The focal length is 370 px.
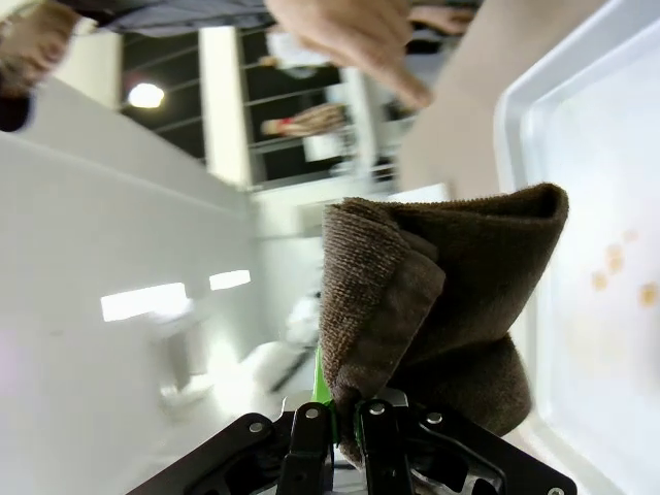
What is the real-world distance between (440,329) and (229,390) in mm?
4449

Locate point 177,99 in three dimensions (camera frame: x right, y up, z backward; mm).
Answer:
(-2402, 2487, -5244)

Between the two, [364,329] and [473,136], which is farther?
[473,136]

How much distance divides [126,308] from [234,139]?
12.098 feet

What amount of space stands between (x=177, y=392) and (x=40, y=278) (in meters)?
1.72

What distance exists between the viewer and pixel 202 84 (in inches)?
207.13

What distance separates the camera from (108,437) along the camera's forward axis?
74.79 inches

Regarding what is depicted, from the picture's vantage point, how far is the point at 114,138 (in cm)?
258.1

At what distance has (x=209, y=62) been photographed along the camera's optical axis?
5.24 metres

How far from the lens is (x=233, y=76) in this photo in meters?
5.32

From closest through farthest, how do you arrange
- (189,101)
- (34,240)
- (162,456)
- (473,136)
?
1. (473,136)
2. (34,240)
3. (162,456)
4. (189,101)

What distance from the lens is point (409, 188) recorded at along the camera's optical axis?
0.96 meters

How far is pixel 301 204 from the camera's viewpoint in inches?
244.42

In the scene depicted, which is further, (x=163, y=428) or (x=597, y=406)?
(x=163, y=428)

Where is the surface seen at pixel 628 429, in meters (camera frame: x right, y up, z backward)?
(0.235, -0.136, -0.205)

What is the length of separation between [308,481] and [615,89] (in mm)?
281

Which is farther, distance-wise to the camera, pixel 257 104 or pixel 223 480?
pixel 257 104

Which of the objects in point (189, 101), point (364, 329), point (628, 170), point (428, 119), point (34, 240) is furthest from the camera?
point (189, 101)

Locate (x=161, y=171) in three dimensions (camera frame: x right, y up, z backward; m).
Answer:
(-1.664, 0.843, -3.390)

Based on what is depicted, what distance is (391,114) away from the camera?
4350 millimetres

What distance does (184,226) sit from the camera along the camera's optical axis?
376.8 centimetres

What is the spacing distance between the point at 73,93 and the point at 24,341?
1701mm

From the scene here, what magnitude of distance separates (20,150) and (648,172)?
7.935 ft
